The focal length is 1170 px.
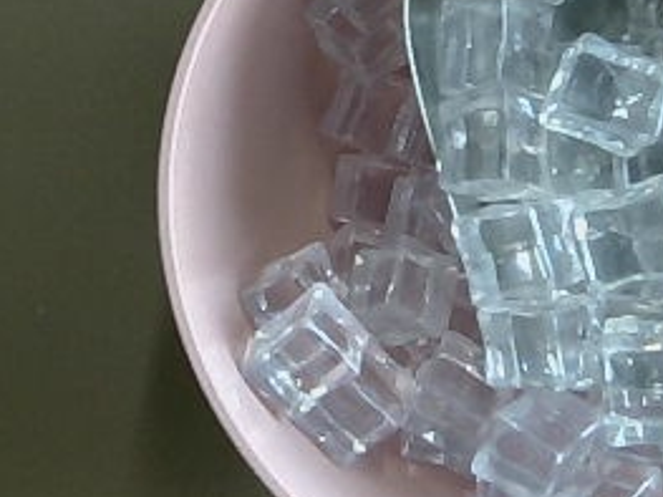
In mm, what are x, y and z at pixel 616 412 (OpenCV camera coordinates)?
(67, 38, 277)

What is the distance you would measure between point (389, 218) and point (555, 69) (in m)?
0.072

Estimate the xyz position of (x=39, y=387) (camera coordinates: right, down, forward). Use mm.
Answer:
(-89, 42, 359)

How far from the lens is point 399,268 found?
0.998ft

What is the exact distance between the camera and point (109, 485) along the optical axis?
1.175 feet

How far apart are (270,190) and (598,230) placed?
0.097 meters

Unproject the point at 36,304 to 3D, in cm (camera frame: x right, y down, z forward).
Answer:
(-9.0, 1.7, 36.0)

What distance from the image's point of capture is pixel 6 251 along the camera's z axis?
361 mm

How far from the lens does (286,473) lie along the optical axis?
10.58 inches

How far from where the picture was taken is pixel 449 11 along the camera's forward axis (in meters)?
0.277

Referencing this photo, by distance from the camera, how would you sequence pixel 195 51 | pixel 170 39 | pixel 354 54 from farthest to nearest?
pixel 170 39 → pixel 354 54 → pixel 195 51

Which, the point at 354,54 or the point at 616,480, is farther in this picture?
the point at 354,54

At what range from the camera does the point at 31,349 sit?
0.360 meters

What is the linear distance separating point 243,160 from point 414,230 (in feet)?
0.164

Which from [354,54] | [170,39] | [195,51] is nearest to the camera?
[195,51]

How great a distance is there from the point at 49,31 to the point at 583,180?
7.11 inches

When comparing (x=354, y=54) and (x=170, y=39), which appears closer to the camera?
(x=354, y=54)

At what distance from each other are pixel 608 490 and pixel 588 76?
98 mm

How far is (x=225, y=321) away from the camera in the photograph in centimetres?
29.3

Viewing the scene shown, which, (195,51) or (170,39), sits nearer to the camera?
(195,51)

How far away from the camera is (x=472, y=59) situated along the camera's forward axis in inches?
10.89

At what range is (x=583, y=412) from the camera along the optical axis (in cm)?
27.9

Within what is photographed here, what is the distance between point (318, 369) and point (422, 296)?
0.034 metres
